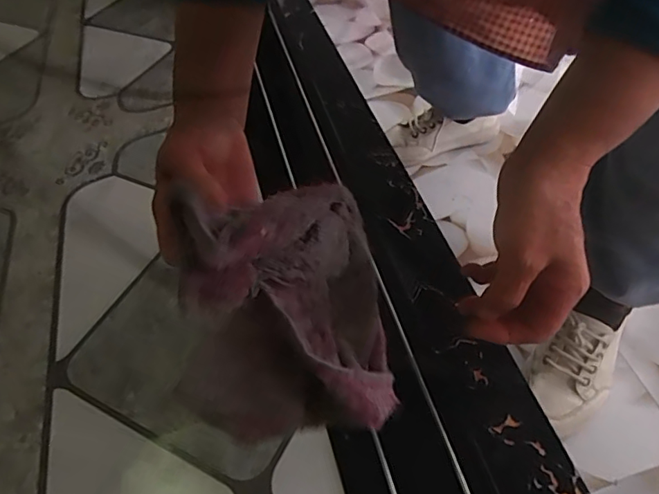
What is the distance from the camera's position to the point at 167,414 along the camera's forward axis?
49.5 centimetres

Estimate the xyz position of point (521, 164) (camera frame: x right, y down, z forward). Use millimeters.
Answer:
(126, -54, 326)

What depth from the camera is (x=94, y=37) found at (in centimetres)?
102.0

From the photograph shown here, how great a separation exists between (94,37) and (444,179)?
736 mm

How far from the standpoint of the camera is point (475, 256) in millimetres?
791

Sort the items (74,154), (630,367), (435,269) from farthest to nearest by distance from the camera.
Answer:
(74,154) → (630,367) → (435,269)

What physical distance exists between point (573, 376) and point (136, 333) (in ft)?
1.650

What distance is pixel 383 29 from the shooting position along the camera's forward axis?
124.6 cm

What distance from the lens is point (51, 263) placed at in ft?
2.109

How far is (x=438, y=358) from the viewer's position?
0.497 meters

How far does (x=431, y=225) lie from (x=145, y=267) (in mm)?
345

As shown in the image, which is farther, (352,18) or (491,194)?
(352,18)

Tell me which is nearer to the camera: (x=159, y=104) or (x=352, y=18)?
(x=159, y=104)

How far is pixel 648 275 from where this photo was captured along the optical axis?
0.530 meters

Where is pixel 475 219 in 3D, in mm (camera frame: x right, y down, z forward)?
(243, -46, 839)

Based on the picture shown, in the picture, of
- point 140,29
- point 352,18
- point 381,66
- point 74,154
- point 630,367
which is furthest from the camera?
point 352,18

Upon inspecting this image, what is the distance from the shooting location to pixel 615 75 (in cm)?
29.5

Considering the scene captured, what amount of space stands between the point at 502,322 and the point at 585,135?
0.432 ft

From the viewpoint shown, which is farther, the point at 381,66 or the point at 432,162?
the point at 381,66

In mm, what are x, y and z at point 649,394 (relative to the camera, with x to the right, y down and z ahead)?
(400, 184, 624)

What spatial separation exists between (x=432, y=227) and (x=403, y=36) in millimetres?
281

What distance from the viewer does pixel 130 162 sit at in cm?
74.7

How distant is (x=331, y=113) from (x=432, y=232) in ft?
0.873
